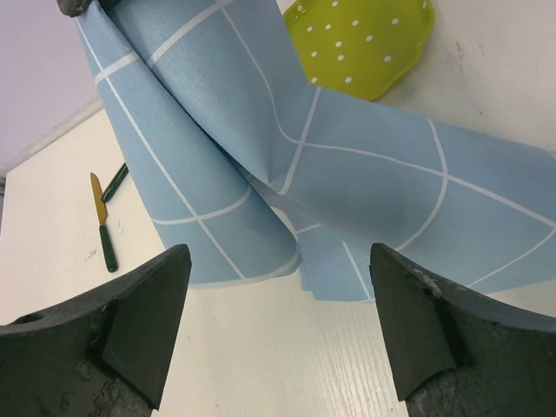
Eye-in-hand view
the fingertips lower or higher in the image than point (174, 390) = higher
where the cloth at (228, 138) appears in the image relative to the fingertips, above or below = above
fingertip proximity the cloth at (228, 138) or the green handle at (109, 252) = cloth
